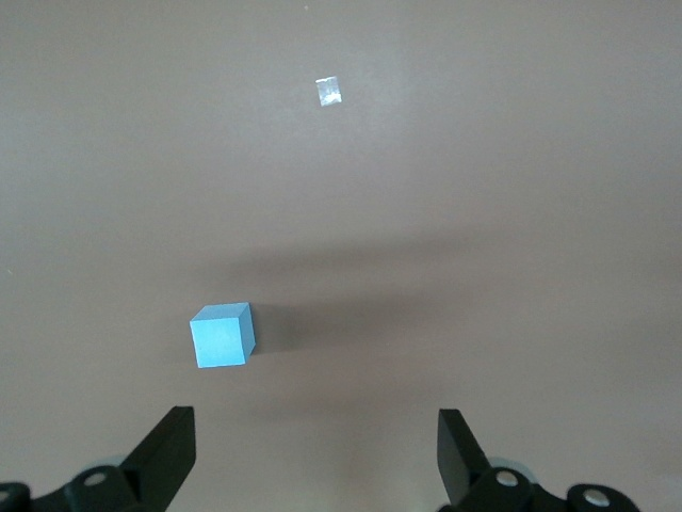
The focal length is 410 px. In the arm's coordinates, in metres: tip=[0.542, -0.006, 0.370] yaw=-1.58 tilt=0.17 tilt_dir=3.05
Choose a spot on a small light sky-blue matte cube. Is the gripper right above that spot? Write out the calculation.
Small light sky-blue matte cube: pixel (221, 328)
Going straight down, the gripper lands at: (339, 235)
Gap right in the picture ≈ -0.143 m
Gap up in the picture ≈ -0.098 m
Picture right, in the arm's axes = (cos(yaw), sin(yaw)) = (cos(-1.58), sin(-1.58)) = (-0.009, -1.000)
Picture up, in the arm's axes = (-sin(yaw), cos(yaw)) = (1.000, -0.009)
Move = gap right · picture right + gap up · picture up = -0.143 · (-0.009, -1.000) + (-0.098) · (1.000, -0.009) = (-0.097, 0.144) m
New position = tip + move = (0.542, -0.006) + (-0.097, 0.144) = (0.445, 0.138) m
Length of the move = √((-0.097)² + 0.144²) = 0.174 m
Lined up (within 0.02 m)? 0.174 ≥ 0.02, so no
